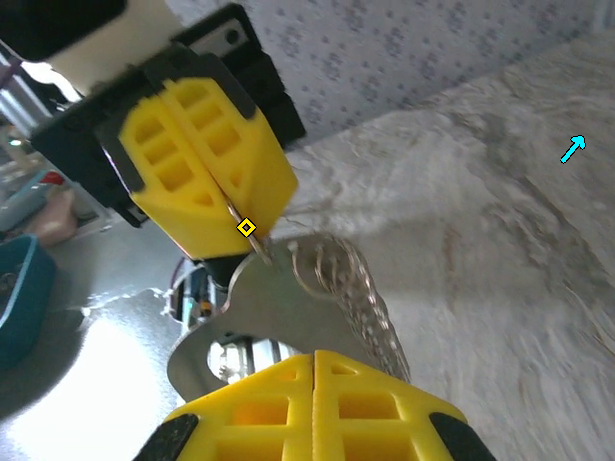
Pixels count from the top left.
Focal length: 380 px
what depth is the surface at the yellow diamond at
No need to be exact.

about 0.11 m

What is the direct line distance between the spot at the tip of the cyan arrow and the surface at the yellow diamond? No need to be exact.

about 0.54 m

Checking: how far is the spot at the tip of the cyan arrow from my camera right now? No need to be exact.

about 0.48 m

